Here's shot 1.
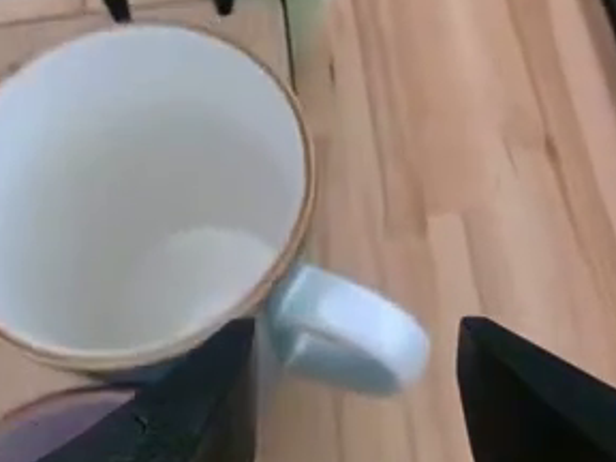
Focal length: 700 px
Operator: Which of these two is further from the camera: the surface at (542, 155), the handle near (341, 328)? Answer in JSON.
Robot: {"answer": "surface at (542, 155)"}
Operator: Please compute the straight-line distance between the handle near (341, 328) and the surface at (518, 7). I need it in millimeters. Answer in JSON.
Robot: {"answer_mm": 426}
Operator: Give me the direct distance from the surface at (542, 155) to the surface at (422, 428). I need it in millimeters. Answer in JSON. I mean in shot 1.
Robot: {"answer_mm": 198}
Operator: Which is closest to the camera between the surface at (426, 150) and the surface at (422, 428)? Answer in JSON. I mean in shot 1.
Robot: {"answer": "surface at (422, 428)"}
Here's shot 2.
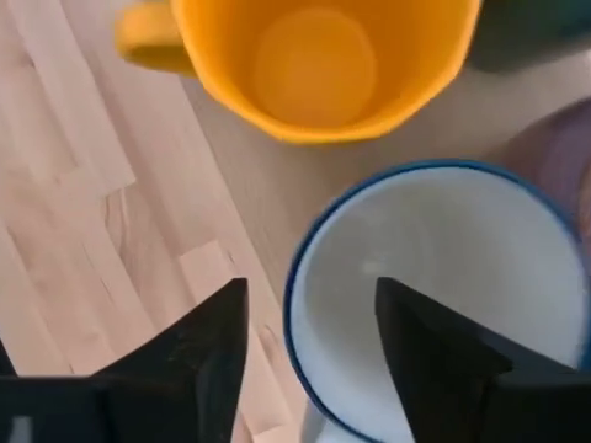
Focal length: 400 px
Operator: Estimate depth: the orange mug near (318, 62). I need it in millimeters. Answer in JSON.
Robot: {"answer_mm": 195}
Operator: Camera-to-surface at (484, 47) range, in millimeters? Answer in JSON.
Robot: {"answer_mm": 185}
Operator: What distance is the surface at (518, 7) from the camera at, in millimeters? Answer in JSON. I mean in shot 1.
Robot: {"answer_mm": 511}
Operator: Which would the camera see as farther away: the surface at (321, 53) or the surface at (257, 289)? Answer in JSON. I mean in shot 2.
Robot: {"answer": "surface at (257, 289)"}
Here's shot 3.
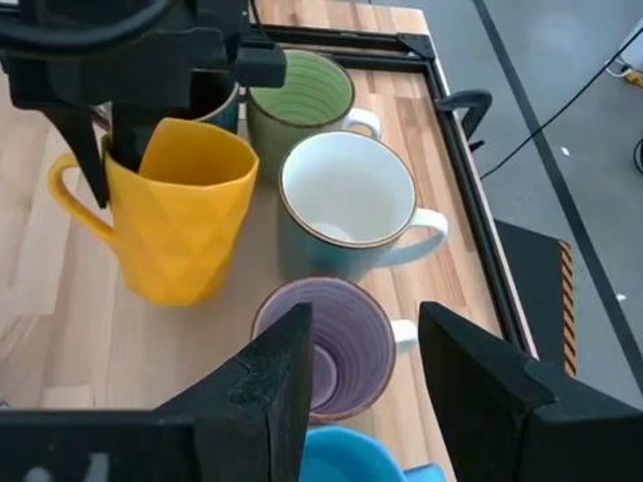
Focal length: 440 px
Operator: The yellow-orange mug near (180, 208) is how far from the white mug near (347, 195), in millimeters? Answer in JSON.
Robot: {"answer_mm": 109}
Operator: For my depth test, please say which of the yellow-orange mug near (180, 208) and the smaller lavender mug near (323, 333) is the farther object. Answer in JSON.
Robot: {"answer": "smaller lavender mug"}
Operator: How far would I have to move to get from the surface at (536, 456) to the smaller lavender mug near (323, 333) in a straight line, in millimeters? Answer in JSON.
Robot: {"answer_mm": 237}
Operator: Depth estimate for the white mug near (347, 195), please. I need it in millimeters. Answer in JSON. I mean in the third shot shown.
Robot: {"answer_mm": 288}
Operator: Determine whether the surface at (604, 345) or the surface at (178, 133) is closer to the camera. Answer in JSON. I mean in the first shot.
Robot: {"answer": "surface at (178, 133)"}
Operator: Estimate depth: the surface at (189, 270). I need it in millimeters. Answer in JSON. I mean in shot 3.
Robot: {"answer_mm": 272}
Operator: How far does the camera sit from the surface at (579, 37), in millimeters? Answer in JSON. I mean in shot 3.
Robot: {"answer_mm": 2666}
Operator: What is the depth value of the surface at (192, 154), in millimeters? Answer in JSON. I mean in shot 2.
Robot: {"answer_mm": 356}
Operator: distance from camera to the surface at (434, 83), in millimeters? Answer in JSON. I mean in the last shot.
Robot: {"answer_mm": 744}
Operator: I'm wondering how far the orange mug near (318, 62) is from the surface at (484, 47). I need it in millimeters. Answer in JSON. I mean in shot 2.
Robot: {"answer_mm": 76}
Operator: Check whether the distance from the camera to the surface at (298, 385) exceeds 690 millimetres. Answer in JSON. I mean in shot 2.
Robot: {"answer": false}
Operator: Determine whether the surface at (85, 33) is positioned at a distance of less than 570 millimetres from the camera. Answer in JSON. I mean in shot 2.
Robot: {"answer": true}
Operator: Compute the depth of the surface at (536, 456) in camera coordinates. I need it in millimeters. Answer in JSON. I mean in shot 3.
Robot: {"answer_mm": 56}
